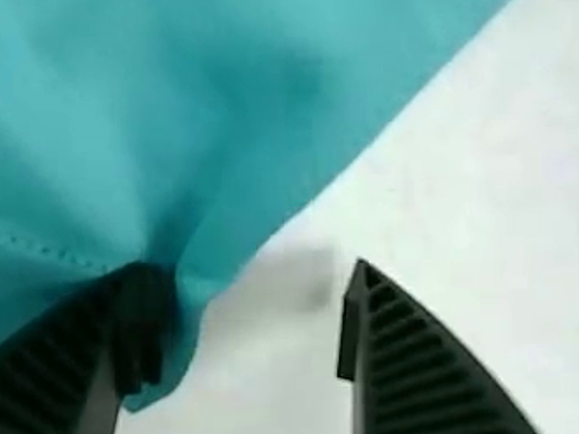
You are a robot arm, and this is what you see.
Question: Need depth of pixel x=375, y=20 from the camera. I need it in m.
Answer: 0.116 m

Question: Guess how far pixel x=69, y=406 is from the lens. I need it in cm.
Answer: 9.7 cm

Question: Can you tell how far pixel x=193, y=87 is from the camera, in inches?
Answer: 4.7 in

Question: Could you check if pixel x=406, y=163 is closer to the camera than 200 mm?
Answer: Yes

